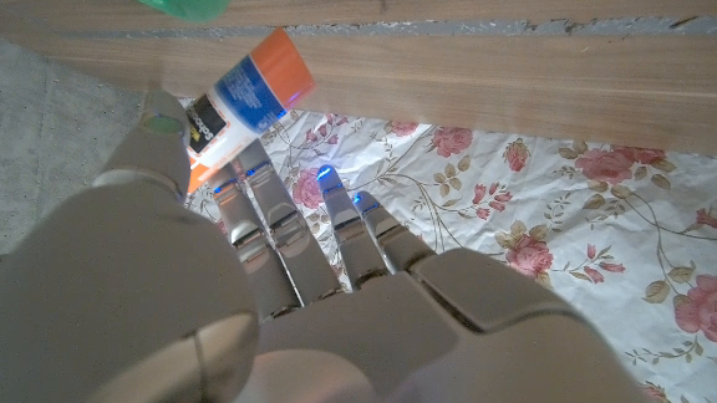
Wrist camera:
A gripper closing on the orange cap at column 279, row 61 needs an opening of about 0.016 m.
